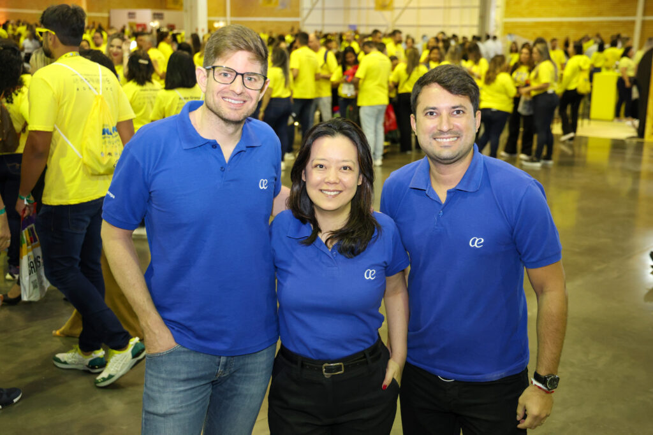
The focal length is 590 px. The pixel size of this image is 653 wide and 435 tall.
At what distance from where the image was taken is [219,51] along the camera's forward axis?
1.74 m

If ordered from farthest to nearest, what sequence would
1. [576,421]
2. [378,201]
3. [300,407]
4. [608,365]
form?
[378,201]
[608,365]
[576,421]
[300,407]

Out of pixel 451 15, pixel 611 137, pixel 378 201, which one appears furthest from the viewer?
pixel 451 15

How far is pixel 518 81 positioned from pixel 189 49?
514 cm

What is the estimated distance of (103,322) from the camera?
323 cm

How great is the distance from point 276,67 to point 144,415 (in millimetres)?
6868

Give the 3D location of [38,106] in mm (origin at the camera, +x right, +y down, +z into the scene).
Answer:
(-1454, -564, 2984)

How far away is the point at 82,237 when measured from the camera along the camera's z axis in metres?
3.19

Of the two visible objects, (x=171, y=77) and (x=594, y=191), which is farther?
(x=594, y=191)

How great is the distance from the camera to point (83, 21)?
322 cm

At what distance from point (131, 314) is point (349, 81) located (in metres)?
6.28

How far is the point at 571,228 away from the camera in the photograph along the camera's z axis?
20.4 ft

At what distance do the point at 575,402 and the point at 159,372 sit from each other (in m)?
2.41

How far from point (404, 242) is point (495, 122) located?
7.35 metres

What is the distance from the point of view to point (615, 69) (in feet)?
48.8

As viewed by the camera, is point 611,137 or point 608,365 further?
point 611,137

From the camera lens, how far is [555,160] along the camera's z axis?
32.3ft

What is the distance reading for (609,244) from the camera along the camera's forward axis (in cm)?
574

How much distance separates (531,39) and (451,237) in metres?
22.2

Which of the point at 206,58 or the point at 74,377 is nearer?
the point at 206,58

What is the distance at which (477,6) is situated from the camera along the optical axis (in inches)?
920

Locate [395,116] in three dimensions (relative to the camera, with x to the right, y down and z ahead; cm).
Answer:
(125, -183, 1074)

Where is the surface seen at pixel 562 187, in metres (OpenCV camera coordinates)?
(3.18, -0.40, 7.97)
